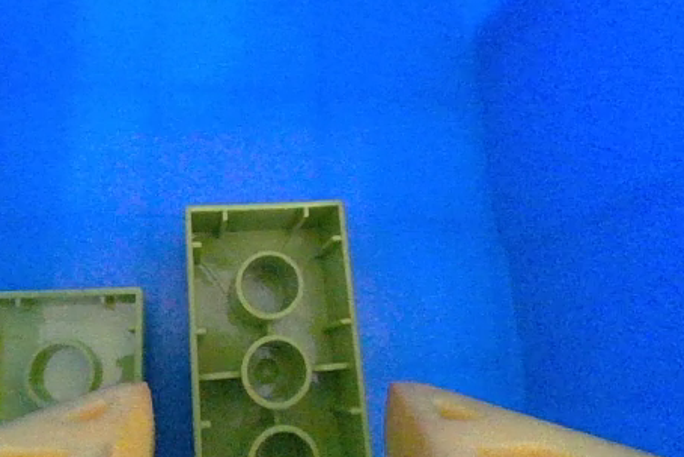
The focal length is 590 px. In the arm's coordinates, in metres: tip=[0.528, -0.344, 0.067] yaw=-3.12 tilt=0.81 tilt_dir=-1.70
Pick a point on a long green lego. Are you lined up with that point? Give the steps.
Long green lego: at (270, 356)
Where the gripper would land, going straight down: (250, 414)
Gap right in the image ≈ 0.003 m
Gap up in the image ≈ 0.011 m
Image right, in the arm's axes = (cos(yaw), sin(yaw)) = (cos(-3.12), sin(-3.12)) = (-1.000, -0.022)
Image up, in the arm's axes = (-sin(yaw), cos(yaw)) = (0.022, -1.000)
Move = gap right * image right + gap up * image up = 0.003 * (-1.000, -0.022) + 0.011 * (0.022, -1.000) = (-0.003, -0.011) m
New position = tip + move = (0.528, -0.344) + (-0.003, -0.011) = (0.525, -0.355) m
Length of the move = sqrt((-0.003)^2 + (-0.011)^2) = 0.011 m
Lined up (within 0.02 m)? 0.011 < 0.02, so yes
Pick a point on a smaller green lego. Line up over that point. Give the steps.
Smaller green lego: at (54, 356)
Where the gripper would land, going straight down: (250, 414)
Gap right in the image ≈ -0.039 m
Gap up in the image ≈ 0.011 m
Image right, in the arm's axes = (cos(yaw), sin(yaw)) = (cos(-3.12), sin(-3.12)) = (-1.000, -0.022)
Image up, in the arm's axes = (-sin(yaw), cos(yaw)) = (0.022, -1.000)
Move = gap right * image right + gap up * image up = -0.039 * (-1.000, -0.022) + 0.011 * (0.022, -1.000) = (0.039, -0.010) m
New position = tip + move = (0.528, -0.344) + (0.039, -0.010) = (0.567, -0.354) m
Length of the move = sqrt(0.039^2 + (-0.010)^2) = 0.040 m
Lined up already (within 0.02 m)? 0.040 >= 0.02, so no
